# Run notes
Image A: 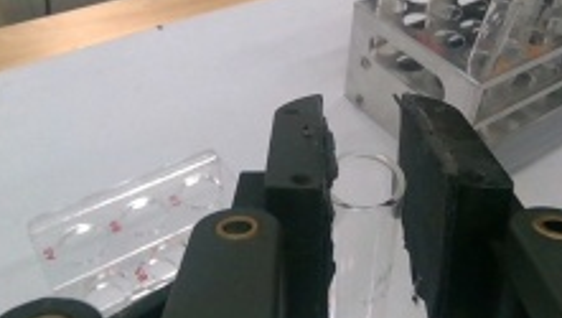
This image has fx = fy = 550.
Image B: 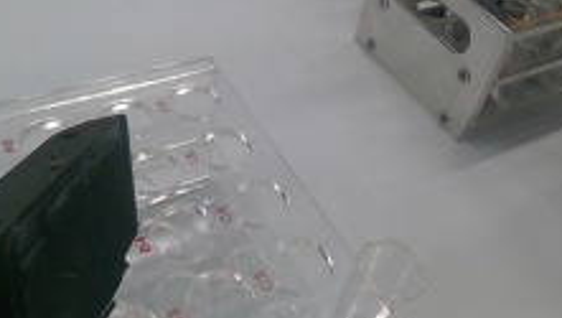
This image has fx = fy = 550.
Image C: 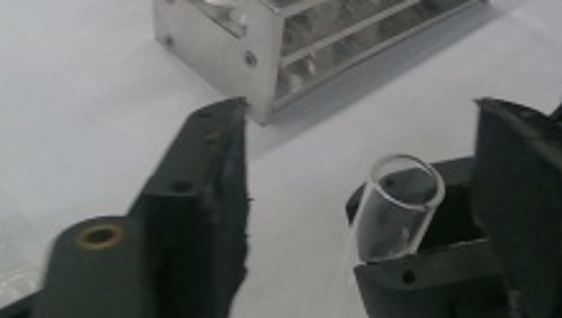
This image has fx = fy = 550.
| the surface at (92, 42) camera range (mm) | 338 |
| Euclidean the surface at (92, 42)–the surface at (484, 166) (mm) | 293 |
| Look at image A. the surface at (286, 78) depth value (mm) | 402 |
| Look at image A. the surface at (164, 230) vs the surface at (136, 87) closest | surface at (164, 230) |
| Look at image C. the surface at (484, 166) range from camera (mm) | 97 |
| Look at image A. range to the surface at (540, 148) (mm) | 348 |
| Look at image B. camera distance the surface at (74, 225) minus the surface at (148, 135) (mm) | -102 |
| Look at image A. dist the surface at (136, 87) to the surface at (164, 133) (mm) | 56 |
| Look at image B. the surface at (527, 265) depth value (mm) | 250 |
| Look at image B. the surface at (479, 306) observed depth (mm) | 232 |
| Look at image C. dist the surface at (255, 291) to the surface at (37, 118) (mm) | 148 |
